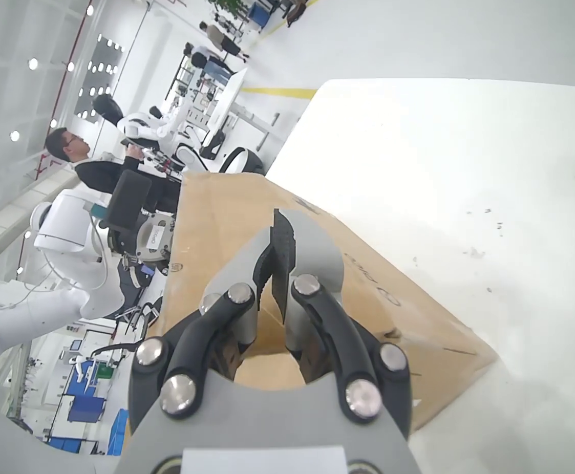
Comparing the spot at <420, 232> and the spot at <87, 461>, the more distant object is the spot at <87, 461>.
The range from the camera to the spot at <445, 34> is 1167mm.
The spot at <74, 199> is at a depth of 345mm.
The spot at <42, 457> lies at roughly 396mm from the camera.
